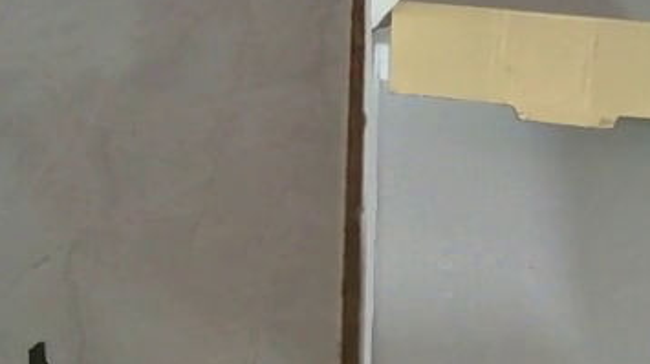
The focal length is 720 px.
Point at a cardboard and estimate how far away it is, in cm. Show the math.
Location: (559, 68)
Opposite edges: (563, 124), (573, 16)
Span in the image = √((573 − 563)² + (124 − 16)²) = 108 px
True span ≈ 4.2 cm
Distance from the camera = focal length × true span ÷ span in the image = 720 × 4.2 ÷ 108 = 28.0 cm
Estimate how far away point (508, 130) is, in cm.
31.0
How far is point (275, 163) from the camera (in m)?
0.335
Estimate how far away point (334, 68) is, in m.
0.349
